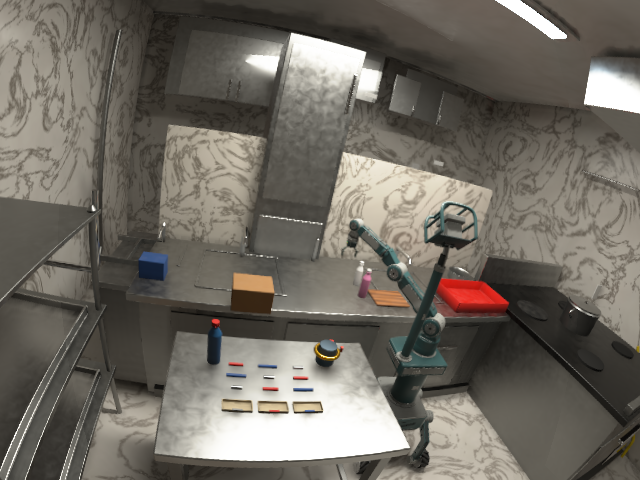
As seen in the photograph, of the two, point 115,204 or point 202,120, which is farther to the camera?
point 202,120

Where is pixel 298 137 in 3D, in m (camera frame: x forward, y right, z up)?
(2.211, -0.148, 0.703)

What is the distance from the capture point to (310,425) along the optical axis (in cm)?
113.6

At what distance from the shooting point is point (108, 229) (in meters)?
3.291

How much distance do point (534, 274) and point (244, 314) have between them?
2.850m

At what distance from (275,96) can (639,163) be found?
3.518m

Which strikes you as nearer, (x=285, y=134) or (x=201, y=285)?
(x=201, y=285)

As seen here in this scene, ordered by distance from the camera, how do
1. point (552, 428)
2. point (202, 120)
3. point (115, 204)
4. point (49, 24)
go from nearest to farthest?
point (49, 24), point (552, 428), point (115, 204), point (202, 120)

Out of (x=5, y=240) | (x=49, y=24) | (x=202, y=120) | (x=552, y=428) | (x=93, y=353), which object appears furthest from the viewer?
(x=202, y=120)

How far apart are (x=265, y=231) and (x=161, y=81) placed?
2628 mm

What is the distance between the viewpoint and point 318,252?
2591 millimetres

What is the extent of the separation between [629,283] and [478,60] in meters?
2.751

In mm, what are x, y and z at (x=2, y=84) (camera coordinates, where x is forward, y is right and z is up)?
(1060, -1701, 833)

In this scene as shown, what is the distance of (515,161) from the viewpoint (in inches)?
158.04

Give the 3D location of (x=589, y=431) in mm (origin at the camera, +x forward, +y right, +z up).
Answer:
(1385, 1727, -1227)

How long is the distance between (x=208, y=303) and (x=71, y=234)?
857 mm

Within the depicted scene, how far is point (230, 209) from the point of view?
7.875 feet

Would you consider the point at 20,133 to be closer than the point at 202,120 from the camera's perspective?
Yes

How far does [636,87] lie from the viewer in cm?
118.8

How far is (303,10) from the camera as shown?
2711 millimetres

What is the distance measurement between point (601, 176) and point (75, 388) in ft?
15.359

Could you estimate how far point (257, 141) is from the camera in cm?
225.6

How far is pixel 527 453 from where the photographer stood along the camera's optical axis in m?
1.802
